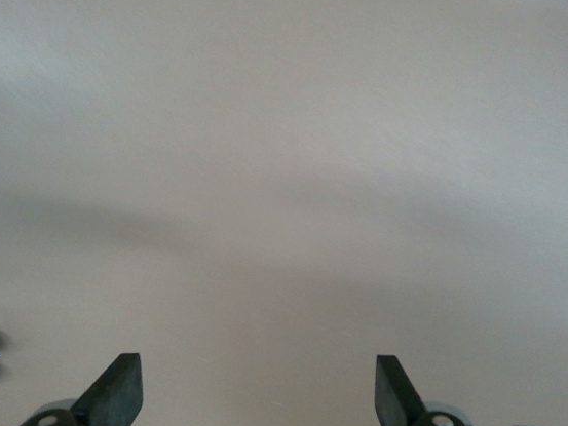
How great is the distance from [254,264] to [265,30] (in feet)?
0.62

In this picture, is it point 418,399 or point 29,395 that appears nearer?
point 418,399

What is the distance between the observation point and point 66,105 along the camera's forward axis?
0.30 m

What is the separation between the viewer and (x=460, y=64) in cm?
34.1

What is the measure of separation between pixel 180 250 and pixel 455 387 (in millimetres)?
313

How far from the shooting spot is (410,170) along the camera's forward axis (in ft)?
1.16

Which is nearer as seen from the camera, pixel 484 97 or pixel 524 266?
pixel 484 97

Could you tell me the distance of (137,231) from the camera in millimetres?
328

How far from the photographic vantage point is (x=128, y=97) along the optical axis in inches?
12.13

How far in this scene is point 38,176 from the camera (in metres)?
0.31

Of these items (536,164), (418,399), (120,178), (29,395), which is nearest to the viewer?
(418,399)

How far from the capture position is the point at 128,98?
0.31 metres

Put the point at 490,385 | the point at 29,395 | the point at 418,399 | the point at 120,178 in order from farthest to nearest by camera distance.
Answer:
the point at 490,385 > the point at 29,395 > the point at 120,178 > the point at 418,399

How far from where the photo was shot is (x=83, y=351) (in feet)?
1.12

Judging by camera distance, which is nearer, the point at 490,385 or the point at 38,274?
the point at 38,274

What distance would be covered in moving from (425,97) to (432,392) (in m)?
0.29

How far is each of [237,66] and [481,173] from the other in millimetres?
235

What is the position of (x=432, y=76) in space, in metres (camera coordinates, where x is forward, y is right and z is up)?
(0.339, 0.126, 0.115)

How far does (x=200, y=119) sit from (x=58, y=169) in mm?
118

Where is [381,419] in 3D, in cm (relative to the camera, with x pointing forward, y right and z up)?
(13.9, 3.5, -7.4)

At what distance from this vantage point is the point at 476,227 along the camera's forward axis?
373mm

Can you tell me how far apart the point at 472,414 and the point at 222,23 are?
1.481ft

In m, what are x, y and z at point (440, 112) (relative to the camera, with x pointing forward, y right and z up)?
(0.347, 0.135, 0.087)
